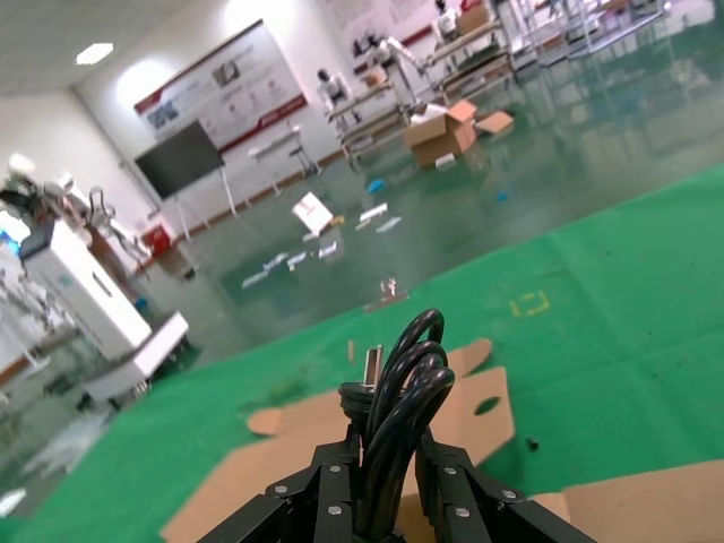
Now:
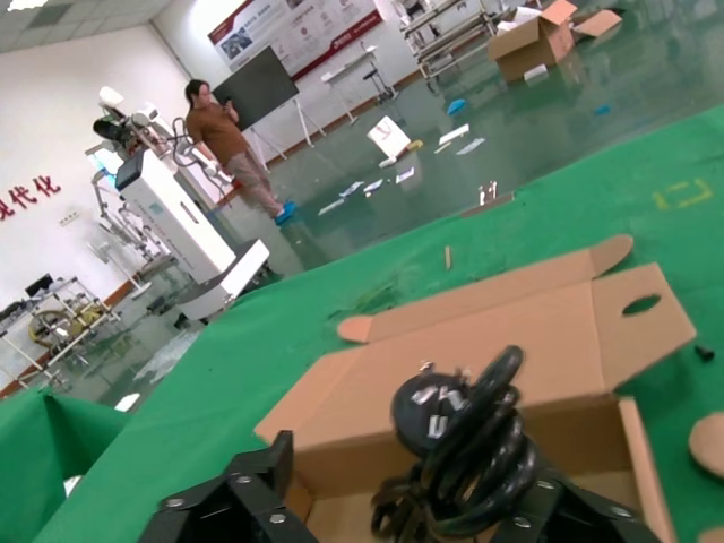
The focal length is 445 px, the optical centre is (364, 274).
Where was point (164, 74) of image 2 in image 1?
[85, 141]
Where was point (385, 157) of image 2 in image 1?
[308, 232]
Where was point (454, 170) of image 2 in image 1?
[374, 245]
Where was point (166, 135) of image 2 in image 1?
[82, 206]
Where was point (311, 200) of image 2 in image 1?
[235, 270]
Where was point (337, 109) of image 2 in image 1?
[263, 181]
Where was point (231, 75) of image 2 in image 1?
[156, 145]
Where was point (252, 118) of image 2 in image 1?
[176, 186]
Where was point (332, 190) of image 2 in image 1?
[256, 260]
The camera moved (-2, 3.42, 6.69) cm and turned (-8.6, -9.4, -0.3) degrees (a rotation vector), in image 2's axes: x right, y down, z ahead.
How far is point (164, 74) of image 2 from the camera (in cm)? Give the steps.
Match in image 1: (85, 141)
Lens distortion: small
With the camera's turn undone = (85, 141) rotated by (8.6, 9.4, 0.3) degrees = (167, 78)
Disparity in y = 78 - 74 = 4 px, too small to triangulate
Estimated depth ≈ 722.3 cm
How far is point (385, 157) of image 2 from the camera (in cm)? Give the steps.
Match in image 1: (308, 232)
Lens distortion: small
With the camera's turn undone = (308, 232) rotated by (8.6, 9.4, 0.3) degrees = (381, 163)
Disparity in y = 163 - 157 = 6 px, too small to triangulate
Estimated depth ≈ 445.6 cm
